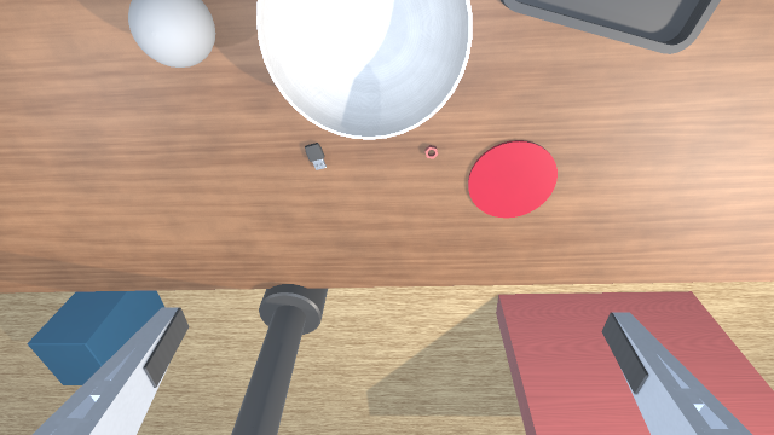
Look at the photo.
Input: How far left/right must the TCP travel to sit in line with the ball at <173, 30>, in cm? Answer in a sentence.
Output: Measured sideways from the fingers, the position of the ball at <173, 30> is 17.9 centimeters to the left.
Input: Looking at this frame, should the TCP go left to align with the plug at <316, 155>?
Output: Yes
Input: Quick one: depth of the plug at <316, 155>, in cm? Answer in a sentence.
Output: From where the picture was taken, the plug at <316, 155> is about 44.4 centimeters away.
